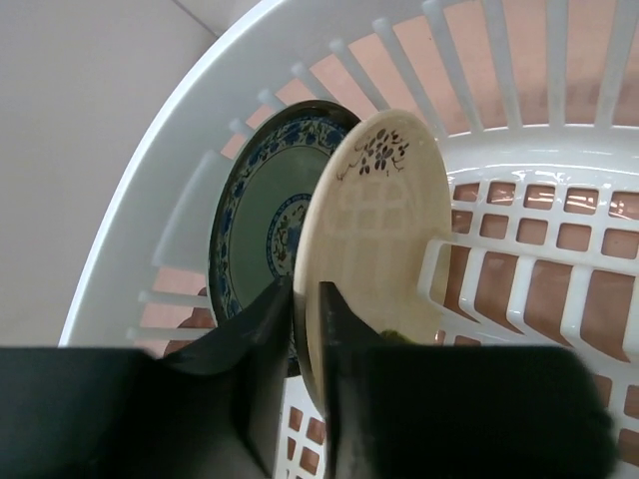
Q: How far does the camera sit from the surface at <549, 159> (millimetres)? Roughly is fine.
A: 234 mm.
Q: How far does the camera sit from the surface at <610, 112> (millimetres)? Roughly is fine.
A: 192 mm.
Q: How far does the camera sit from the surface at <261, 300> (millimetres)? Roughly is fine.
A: 116 mm.
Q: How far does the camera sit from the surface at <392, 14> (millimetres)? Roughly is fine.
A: 163 mm.
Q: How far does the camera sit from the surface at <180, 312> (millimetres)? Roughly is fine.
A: 240 mm.
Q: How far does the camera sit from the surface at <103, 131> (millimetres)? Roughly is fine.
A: 384 mm.
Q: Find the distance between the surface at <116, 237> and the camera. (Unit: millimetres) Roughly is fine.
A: 199 mm.
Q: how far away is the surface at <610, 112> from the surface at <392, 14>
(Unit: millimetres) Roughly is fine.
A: 121 mm.
